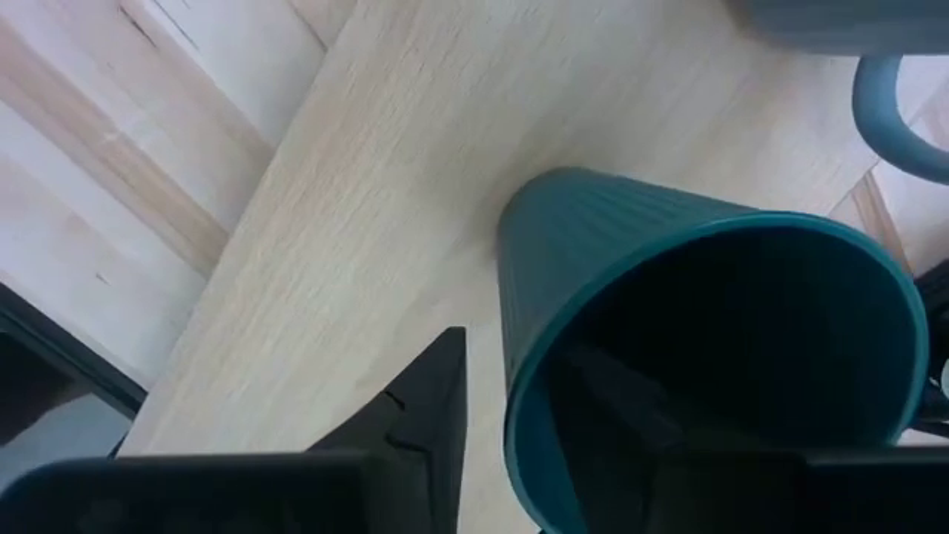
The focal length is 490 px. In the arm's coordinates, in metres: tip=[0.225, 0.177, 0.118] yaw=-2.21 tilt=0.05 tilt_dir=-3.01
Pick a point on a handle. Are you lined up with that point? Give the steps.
Handle: at (900, 147)
Going straight down, the gripper lands at: (492, 229)
Offset right in the image ~ 0.128 m
Offset up in the image ~ 0.035 m
Image right, in the arm's axes = (cos(yaw), sin(yaw)) = (cos(-2.21), sin(-2.21)) = (-0.597, -0.803)
Image up, in the arm's axes = (-sin(yaw), cos(yaw)) = (0.803, -0.597)
Move = offset right * image right + offset up * image up = 0.128 * (-0.597, -0.803) + 0.035 * (0.803, -0.597) = (-0.048, -0.124) m
New position = tip + move = (0.225, 0.177) + (-0.048, -0.124) = (0.177, 0.053) m
Length of the move = sqrt((-0.048)**2 + (-0.124)**2) = 0.133 m
Lined up (within 0.02 m)? 0.133 >= 0.02, so no
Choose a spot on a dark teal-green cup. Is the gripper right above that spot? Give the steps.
Dark teal-green cup: at (752, 301)
Going straight down, the gripper lands at: (492, 229)
Offset right in the image ~ 0.063 m
Offset up in the image ~ 0.003 m
Image right, in the arm's axes = (cos(yaw), sin(yaw)) = (cos(-2.21), sin(-2.21)) = (-0.597, -0.803)
Image up, in the arm's axes = (-sin(yaw), cos(yaw)) = (0.803, -0.597)
Move = offset right * image right + offset up * image up = 0.063 * (-0.597, -0.803) + 0.003 * (0.803, -0.597) = (-0.035, -0.052) m
New position = tip + move = (0.225, 0.177) + (-0.035, -0.052) = (0.190, 0.125) m
Length of the move = sqrt((-0.035)**2 + (-0.052)**2) = 0.063 m
Lined up (within 0.02 m)? 0.063 >= 0.02, so no
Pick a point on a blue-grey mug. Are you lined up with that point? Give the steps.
Blue-grey mug: at (878, 30)
Going straight down, the gripper lands at: (492, 229)
Offset right in the image ~ 0.092 m
Offset up in the image ~ 0.067 m
Image right, in the arm's axes = (cos(yaw), sin(yaw)) = (cos(-2.21), sin(-2.21)) = (-0.597, -0.803)
Image up, in the arm's axes = (-sin(yaw), cos(yaw)) = (0.803, -0.597)
Move = offset right * image right + offset up * image up = 0.092 * (-0.597, -0.803) + 0.067 * (0.803, -0.597) = (-0.001, -0.114) m
New position = tip + move = (0.225, 0.177) + (-0.001, -0.114) = (0.224, 0.063) m
Length of the move = sqrt((-0.001)**2 + (-0.114)**2) = 0.114 m
Lined up (within 0.02 m)? 0.114 >= 0.02, so no
